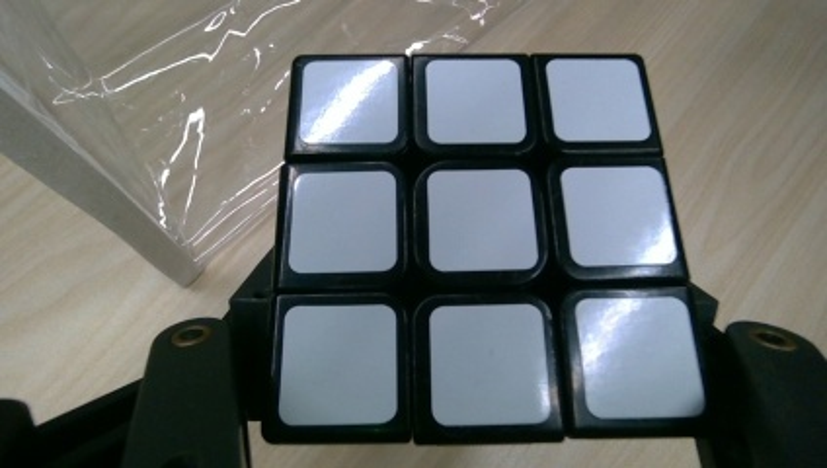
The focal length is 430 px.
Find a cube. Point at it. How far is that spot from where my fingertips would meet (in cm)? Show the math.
Where the fingertips would meet: pixel (449, 262), depth ~ 11.4 cm
Cube: pixel (484, 348), depth ~ 6.0 cm
Ahead = object depth - fingertip depth = 6.0 - 11.4 = -5.4 cm
Right of the fingertips ~ 0.1 cm
Down from the fingertips ~ 0.9 cm
Total distance = sqrt(ahead**2 + right**2 + down**2) = sqrt((-5.4)**2 + 0.1**2 + 0.9**2) = 5.5 cm
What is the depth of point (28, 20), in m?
0.207
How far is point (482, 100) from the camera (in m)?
0.072
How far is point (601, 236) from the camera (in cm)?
6.6
